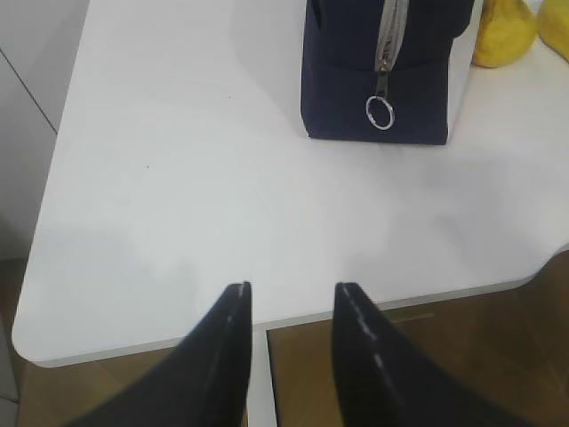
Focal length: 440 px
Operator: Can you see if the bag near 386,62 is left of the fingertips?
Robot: no
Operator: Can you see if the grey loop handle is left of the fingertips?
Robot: no
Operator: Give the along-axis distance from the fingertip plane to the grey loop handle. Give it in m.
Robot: approximately 0.287 m
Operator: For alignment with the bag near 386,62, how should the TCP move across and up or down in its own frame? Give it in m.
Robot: 0.077 m to the right, 0.051 m up
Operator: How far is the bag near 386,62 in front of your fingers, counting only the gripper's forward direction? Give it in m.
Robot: approximately 0.271 m
